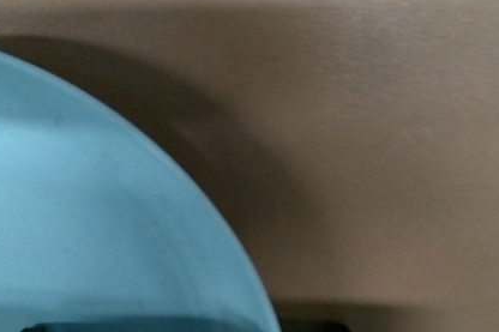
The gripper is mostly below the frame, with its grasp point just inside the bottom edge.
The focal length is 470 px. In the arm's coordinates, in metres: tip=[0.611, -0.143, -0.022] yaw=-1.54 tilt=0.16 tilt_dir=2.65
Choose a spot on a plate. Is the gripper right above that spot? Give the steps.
Plate: pixel (2, 205)
Where the gripper would land: (187, 331)
Gap right in the picture ≈ -0.049 m
Gap up in the picture ≈ 0.054 m
Picture right, in the arm's axes = (cos(yaw), sin(yaw)) = (cos(-1.54), sin(-1.54)) = (0.031, -1.000)
Picture up, in the arm's axes = (-sin(yaw), cos(yaw)) = (1.000, 0.031)
Move = gap right × picture right + gap up × picture up = -0.049 × (0.031, -1.000) + 0.054 × (1.000, 0.031) = (0.052, 0.051) m
New position = tip + move = (0.611, -0.143) + (0.052, 0.051) = (0.663, -0.092) m
Distance to move = √(0.052² + 0.051²) = 0.073 m
Lined up (within 0.02 m)? 0.073 ≥ 0.02, so no
